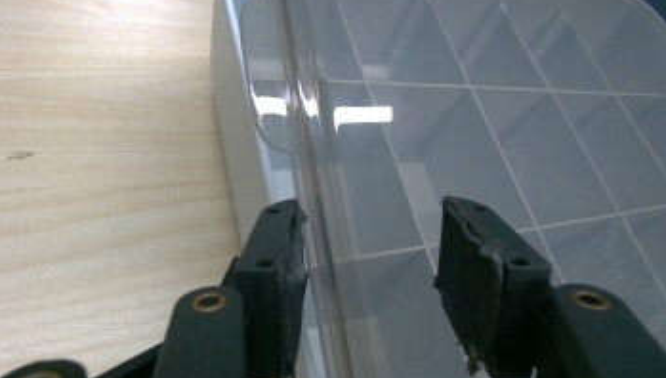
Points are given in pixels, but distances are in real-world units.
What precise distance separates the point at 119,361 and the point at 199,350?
0.125m

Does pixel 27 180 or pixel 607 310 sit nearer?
pixel 607 310

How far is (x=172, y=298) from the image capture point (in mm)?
174

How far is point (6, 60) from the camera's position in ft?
0.649

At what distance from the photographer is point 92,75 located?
0.688ft

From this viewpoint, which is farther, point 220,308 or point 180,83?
point 180,83

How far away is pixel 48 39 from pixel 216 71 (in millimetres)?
87

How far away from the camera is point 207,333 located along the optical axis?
2.39 inches

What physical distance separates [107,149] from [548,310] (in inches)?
7.59

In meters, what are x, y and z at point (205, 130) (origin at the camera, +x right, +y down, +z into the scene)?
(-0.066, -0.030, 0.217)

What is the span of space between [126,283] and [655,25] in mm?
368

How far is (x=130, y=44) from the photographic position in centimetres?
22.6

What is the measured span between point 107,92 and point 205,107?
0.046 m

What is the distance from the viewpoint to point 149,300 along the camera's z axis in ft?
0.558

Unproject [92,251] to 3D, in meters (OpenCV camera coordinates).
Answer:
(-0.099, 0.026, 0.171)

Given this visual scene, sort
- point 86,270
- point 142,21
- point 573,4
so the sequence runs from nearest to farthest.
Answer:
point 86,270 → point 142,21 → point 573,4

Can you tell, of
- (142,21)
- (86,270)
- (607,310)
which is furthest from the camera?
(142,21)

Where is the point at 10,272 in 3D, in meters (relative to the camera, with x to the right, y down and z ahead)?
(-0.123, 0.032, 0.158)

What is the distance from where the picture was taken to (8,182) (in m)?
0.173

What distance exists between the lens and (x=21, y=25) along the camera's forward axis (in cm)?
20.9

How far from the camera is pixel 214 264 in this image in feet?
0.611

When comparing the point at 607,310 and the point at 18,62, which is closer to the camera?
the point at 607,310

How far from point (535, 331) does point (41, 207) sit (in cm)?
18.7
